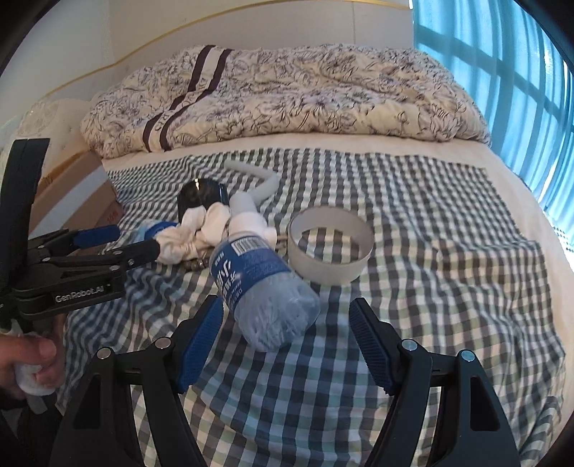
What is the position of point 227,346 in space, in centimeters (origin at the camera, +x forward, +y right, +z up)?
(17.2, -5.1, -9.1)

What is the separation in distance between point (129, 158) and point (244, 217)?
70.0cm

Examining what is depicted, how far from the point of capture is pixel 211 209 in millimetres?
237

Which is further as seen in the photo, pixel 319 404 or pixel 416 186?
pixel 416 186

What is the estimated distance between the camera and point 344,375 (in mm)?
142

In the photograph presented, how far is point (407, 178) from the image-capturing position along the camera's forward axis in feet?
1.024

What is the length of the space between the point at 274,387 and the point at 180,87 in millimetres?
1000

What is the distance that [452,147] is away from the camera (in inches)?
15.22

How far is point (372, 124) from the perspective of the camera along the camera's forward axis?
42.0 cm

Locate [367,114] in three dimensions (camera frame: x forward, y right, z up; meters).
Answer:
(0.412, 0.181, 0.283)

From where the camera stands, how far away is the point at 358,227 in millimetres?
222

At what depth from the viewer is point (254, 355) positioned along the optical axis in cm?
16.4

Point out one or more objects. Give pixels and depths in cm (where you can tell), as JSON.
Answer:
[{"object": "bottle", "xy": [258, 287], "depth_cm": 14.5}, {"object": "white ring", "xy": [330, 248]}]

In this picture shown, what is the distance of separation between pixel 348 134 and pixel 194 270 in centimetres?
43.2

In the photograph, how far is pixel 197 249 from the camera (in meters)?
0.227

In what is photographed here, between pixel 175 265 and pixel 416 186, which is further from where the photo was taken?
pixel 416 186

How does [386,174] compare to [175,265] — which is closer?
[175,265]

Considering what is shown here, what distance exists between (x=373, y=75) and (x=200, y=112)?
1.733ft
